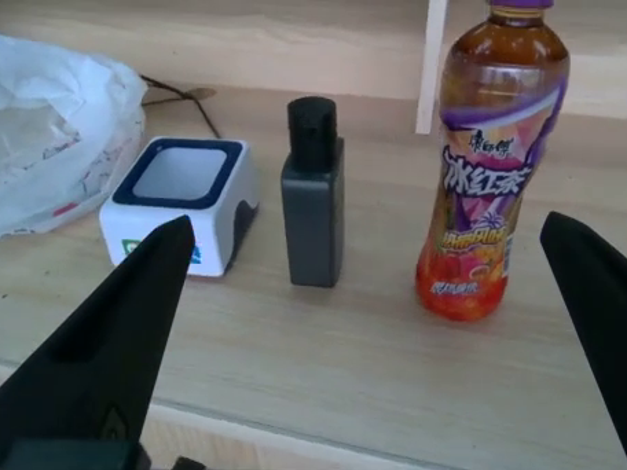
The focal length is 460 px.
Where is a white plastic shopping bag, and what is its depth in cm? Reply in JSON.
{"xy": [2, 131], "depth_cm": 56.5}
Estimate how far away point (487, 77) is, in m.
0.220
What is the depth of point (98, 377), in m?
0.073
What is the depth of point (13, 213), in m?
0.391
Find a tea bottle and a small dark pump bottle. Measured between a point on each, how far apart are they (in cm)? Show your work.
Tea bottle: at (491, 162), depth ≈ 23.9 cm
Small dark pump bottle: at (311, 193), depth ≈ 29.0 cm
Offset across the image ≈ 9.8 cm
Depth offset = 29.0 − 23.9 = 5.1 cm
Straight-line distance = √(offset across the image² + depth offset²) = √(9.8² + 5.1²) = 11.0 cm
